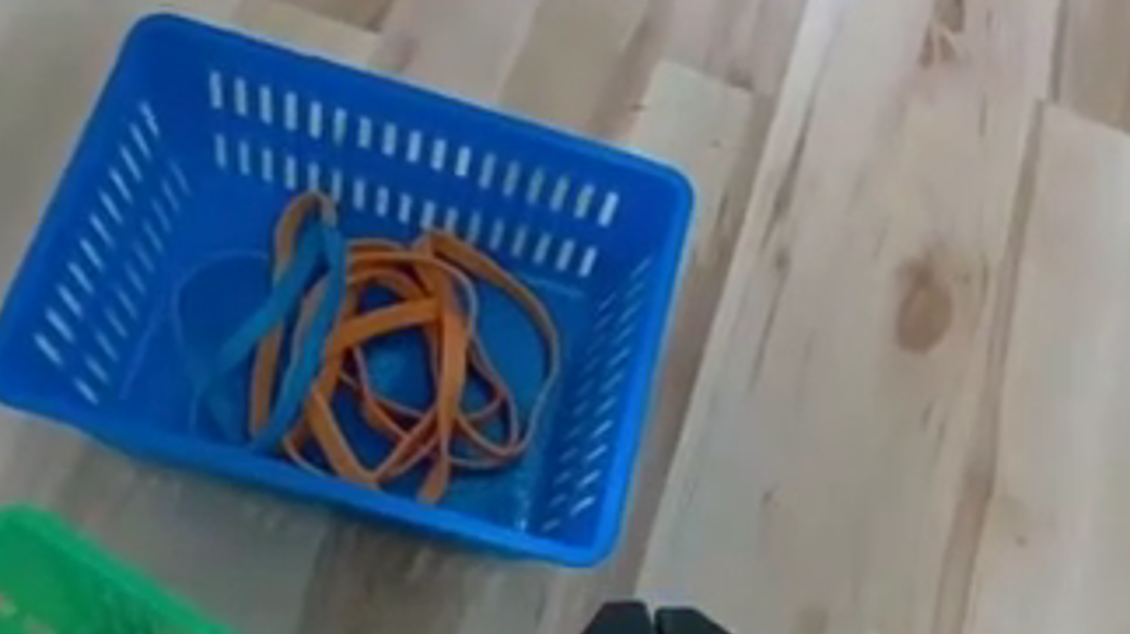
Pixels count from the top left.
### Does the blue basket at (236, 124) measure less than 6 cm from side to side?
no

